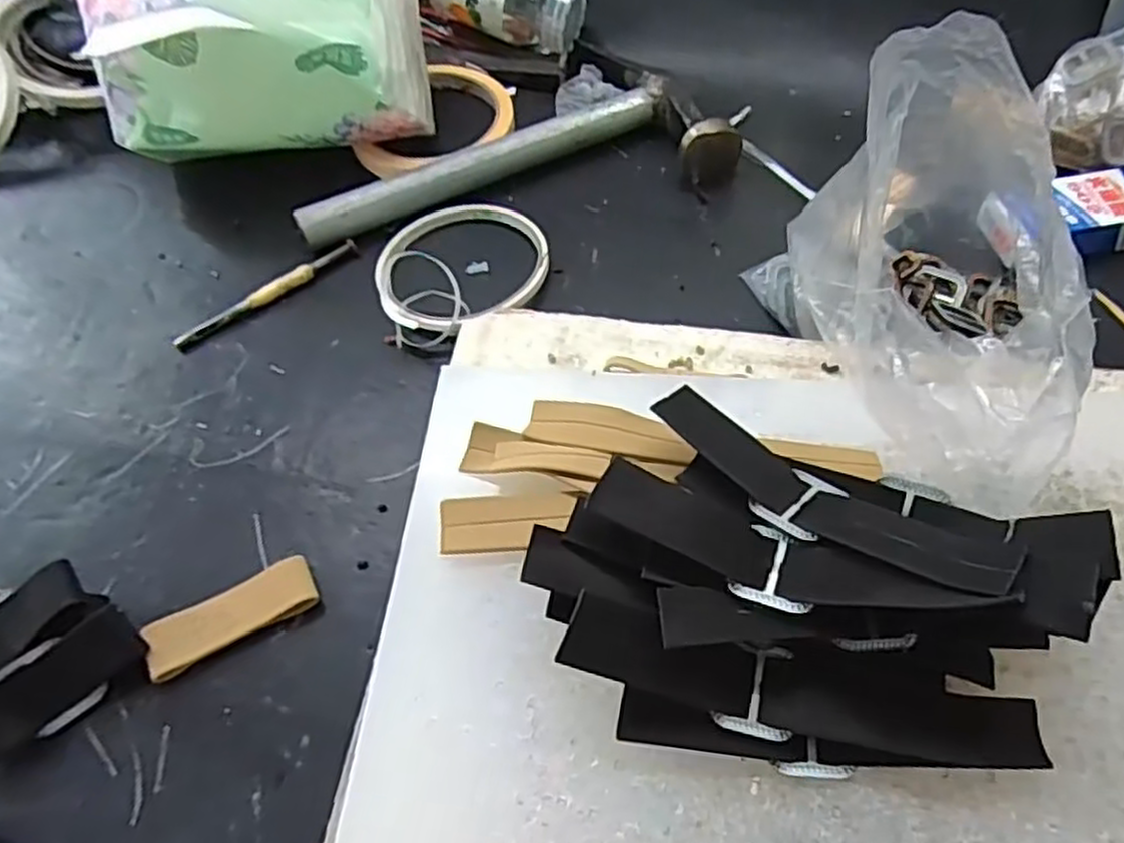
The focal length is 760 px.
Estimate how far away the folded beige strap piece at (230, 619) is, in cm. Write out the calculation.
Edge pixels: (145, 660), (313, 576)
Real size across the view: about 7.1 cm
Size in the image = sqrt((313 - 145)^2 + (660 - 576)^2) = 188 px
Distance = focal length * real size / size in the image = 760 * 7.1 / 188 = 28.7 cm
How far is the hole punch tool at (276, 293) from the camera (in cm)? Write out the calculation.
Edge pixels: (177, 348), (355, 242)
Real size across the view: about 10.1 cm
Size in the image = sqrt((355 - 177)^2 + (348 - 242)^2) = 207 px
Distance = focal length * real size / size in the image = 760 * 10.1 / 207 = 37.1 cm
